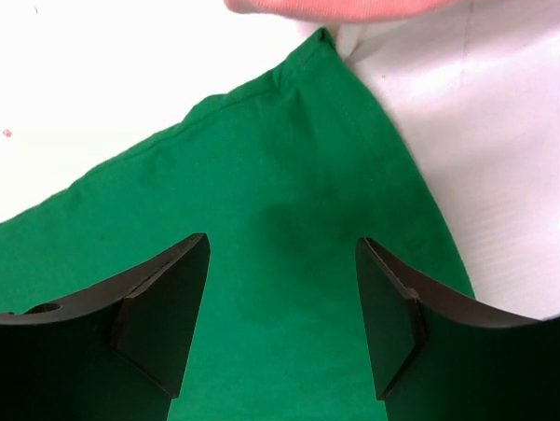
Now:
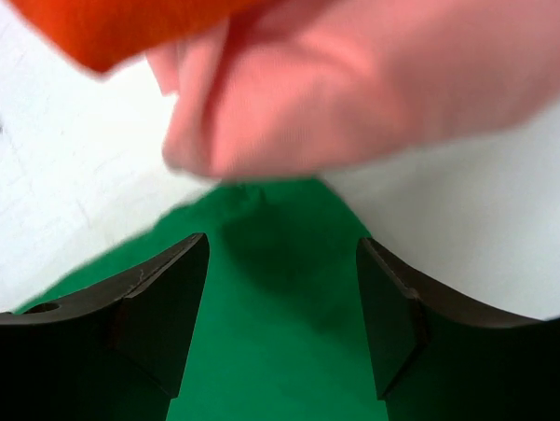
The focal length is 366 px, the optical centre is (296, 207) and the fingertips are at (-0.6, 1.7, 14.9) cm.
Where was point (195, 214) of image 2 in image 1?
[229, 102]
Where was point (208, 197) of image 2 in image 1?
[243, 86]
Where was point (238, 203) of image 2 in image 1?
[273, 100]
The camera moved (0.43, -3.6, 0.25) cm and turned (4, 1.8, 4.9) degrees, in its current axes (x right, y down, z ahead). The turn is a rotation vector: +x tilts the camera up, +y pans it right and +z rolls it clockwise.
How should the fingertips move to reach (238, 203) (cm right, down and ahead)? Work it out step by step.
In image 1: (273, 100)
Lens distortion: small
Corrected for the turn = (273, 100) rotated by (-4, -1.8, -4.9) degrees = (254, 130)
Shift in y = 130 - 203 = -73 px
Pixels from centre = 130 - 207 = -77 px
Depth = (focal length * move down - pixels from centre * move ahead) / shift = (366 * (-3.6) - (-77) * 0.25) / (-73) = (-1317.6 - (-19.25)) / (-73) = -1298.35 / (-73) = 17.8 cm
Right of the camera = (x - centre x) * depth / focal length = (238 - 296) * 17.8 / 366 = -2.8 cm
Down from the camera = (y - centre y) * depth / focal length = (203 - 207) * 17.8 / 366 = -0.2 cm
Offset = (right, down, depth) - fingertips = (-2.8, -0.2, 17.8) - (-0.6, 1.7, 14.9) = (-2.2, -1.9, 2.9) cm
Is that point where the fingertips would close? no
